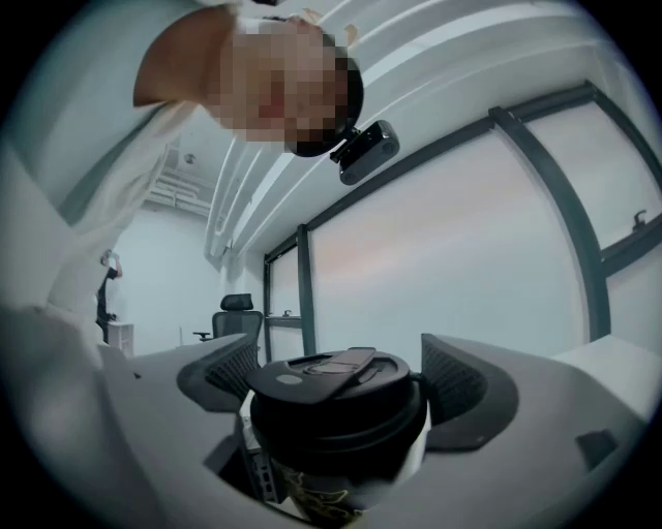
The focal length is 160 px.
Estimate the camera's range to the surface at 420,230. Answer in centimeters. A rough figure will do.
76 centimeters

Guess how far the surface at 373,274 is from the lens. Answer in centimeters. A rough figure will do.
93 centimeters

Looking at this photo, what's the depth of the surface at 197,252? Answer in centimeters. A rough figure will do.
222 centimeters

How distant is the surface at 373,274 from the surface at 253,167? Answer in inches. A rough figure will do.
45 inches

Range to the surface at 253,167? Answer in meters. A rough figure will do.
1.01 meters

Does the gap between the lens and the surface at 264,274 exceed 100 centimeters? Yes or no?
yes

